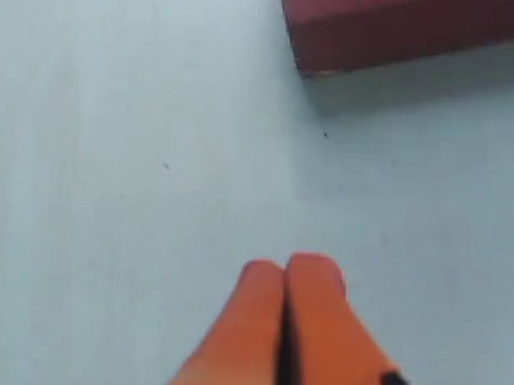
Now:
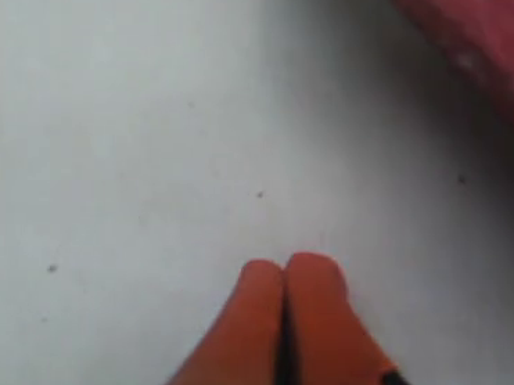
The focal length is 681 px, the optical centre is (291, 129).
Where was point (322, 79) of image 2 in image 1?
[401, 162]
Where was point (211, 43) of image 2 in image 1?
[336, 146]
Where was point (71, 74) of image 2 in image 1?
[253, 167]
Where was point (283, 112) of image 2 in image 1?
[380, 182]
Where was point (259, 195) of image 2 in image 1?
[369, 231]
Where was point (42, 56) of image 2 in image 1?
[235, 158]
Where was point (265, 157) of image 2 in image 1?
[371, 208]
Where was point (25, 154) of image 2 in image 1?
[223, 215]
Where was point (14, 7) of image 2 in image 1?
[219, 132]
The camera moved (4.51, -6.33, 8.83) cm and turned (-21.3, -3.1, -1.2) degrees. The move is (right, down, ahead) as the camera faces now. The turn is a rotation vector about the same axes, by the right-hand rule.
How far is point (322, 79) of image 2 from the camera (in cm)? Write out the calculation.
Match in image 1: (401, 162)
Lens distortion: small
With the camera's turn undone = (401, 162) rotated by (21.3, 3.1, 1.2) degrees = (449, -97)
Shift in y = -97 - 79 = -176 px
Pixels from centre = -97 - 129 = -226 px
Depth = (focal length × move down - pixels from centre × move ahead) / shift = (681 × (-6.33) - (-226) × 8.83) / (-176) = (-4310.73 - (-1995.58)) / (-176) = -2315.15 / (-176) = 13.2 cm
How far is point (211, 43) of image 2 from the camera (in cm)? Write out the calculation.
Match in image 1: (336, 146)
Lens distortion: small
With the camera's turn undone = (336, 146) rotated by (21.3, 3.1, 1.2) degrees = (380, -116)
Shift in x = 380 - 211 = 169 px
Pixels from centre = 380 - 291 = 89 px
Depth = (focal length × move right - pixels from centre × move ahead) / shift = (681 × 4.51 - 89 × 8.83) / 169 = (3071.31 - 785.87) / 169 = 2285.44 / 169 = 13.5 cm
